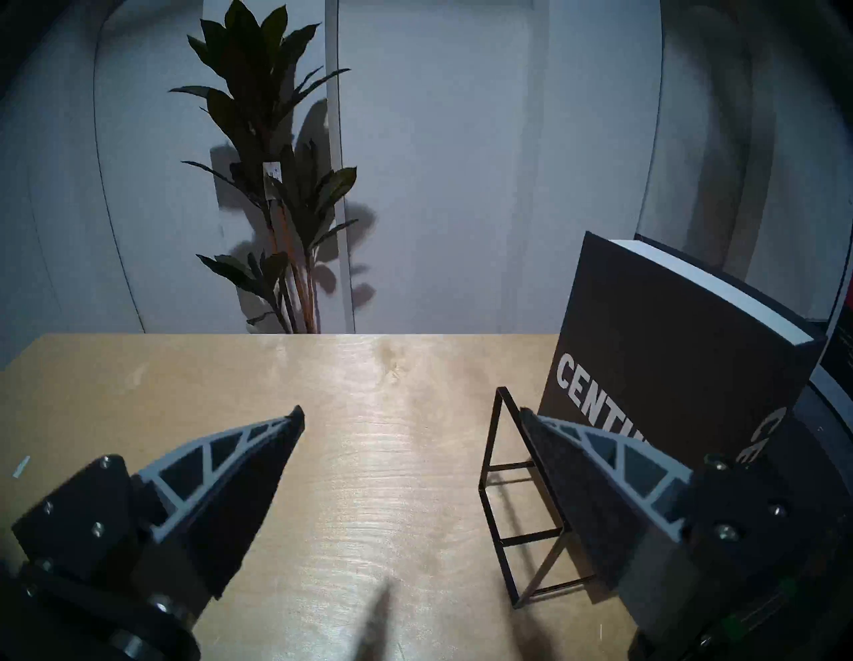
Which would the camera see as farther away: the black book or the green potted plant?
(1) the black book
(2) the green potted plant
(2)
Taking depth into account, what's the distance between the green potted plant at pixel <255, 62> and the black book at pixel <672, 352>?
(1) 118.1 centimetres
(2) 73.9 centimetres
(1)
